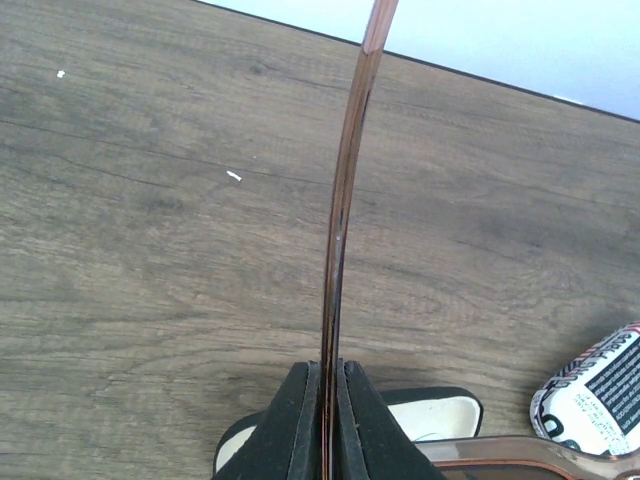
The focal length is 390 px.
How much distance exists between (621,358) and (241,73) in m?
0.42

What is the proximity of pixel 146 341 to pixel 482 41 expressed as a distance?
51.2 centimetres

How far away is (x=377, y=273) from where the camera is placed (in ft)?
1.05

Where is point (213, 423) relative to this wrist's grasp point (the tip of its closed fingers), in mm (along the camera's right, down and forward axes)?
(-68, 76, 143)

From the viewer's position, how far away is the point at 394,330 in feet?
0.98

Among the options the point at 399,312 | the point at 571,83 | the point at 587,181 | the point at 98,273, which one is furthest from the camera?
the point at 571,83

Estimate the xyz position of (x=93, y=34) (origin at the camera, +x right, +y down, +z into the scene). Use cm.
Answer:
(-22.6, -20.4, 37.9)

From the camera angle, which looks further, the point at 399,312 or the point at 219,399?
the point at 399,312

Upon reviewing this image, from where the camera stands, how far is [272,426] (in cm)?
6.2

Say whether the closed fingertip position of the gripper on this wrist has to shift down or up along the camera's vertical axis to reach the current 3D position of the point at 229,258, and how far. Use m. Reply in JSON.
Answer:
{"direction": "up", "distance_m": 0.023}

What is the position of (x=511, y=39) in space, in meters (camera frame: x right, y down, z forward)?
(0.237, -0.258, 0.490)

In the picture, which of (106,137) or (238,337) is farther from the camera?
(106,137)

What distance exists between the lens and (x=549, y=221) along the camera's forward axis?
1.313ft

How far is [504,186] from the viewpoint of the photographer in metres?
0.41

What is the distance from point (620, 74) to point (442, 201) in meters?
0.37

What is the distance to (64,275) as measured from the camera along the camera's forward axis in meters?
0.26

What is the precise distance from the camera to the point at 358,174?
370 millimetres

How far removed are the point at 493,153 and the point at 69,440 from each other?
449 millimetres

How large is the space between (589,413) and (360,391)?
0.27 metres

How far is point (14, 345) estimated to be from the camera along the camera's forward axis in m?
0.23

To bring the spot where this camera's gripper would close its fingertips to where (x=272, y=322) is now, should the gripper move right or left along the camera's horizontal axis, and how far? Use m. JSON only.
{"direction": "left", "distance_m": 0.037}

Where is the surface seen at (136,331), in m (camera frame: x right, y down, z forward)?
(-0.122, 0.057, 0.254)

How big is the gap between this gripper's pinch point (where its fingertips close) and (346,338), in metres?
0.19

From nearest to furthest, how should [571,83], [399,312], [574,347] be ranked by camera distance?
[399,312]
[574,347]
[571,83]

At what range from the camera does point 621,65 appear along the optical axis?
51.3 cm

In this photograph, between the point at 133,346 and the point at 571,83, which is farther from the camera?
the point at 571,83

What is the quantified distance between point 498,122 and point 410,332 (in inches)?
12.03
